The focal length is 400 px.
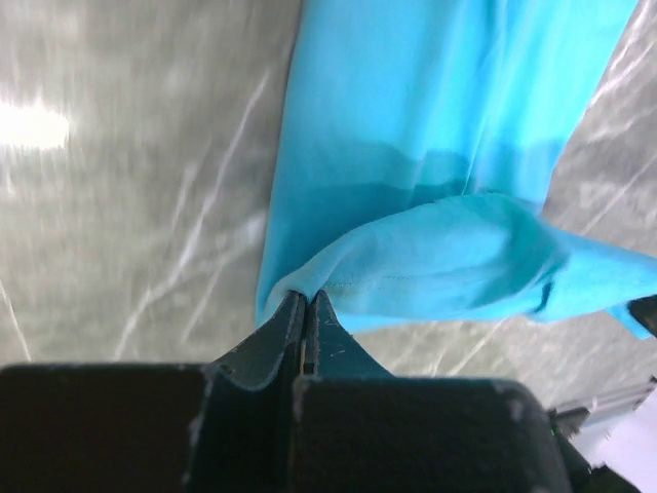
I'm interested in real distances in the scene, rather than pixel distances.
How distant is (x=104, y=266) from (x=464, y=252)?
0.172 meters

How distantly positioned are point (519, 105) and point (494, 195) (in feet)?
0.172

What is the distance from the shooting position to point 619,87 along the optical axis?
25.3 centimetres

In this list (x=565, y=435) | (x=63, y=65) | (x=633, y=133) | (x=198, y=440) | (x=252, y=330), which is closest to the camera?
(x=198, y=440)

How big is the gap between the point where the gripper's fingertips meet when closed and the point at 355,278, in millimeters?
23

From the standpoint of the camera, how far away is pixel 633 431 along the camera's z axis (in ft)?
2.300

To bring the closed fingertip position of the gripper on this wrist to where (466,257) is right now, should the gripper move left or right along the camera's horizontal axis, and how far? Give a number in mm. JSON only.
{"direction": "right", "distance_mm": 74}

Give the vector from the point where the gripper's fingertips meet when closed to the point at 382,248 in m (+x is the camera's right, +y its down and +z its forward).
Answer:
(0.030, -0.018, 0.028)

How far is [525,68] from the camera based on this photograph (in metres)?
0.209

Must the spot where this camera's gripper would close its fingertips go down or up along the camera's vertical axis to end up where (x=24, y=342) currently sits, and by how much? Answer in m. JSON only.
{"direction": "down", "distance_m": 0.027}

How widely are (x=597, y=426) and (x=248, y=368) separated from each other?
0.816 meters

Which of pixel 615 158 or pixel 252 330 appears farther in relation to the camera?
pixel 615 158

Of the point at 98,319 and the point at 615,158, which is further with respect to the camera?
the point at 615,158

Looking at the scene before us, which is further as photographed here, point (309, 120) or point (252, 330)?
point (252, 330)

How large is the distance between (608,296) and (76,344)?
0.266 metres

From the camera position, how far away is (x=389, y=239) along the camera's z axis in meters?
0.182

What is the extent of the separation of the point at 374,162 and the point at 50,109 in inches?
5.44

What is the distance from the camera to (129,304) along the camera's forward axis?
20.3 cm

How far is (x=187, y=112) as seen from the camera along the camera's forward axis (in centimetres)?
16.4

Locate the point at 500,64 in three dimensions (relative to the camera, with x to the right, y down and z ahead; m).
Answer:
(0.087, -0.092, 0.199)

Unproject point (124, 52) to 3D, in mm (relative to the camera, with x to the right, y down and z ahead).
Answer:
(-74, -72, 145)

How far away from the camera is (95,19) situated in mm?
137

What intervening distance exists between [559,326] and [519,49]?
310 millimetres

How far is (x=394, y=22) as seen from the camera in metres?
0.171

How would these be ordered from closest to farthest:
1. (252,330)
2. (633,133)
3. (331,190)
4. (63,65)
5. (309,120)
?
(63,65) → (309,120) → (331,190) → (252,330) → (633,133)

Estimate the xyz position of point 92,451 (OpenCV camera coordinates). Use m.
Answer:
(-0.018, 0.015, 0.030)

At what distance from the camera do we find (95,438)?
0.030 meters
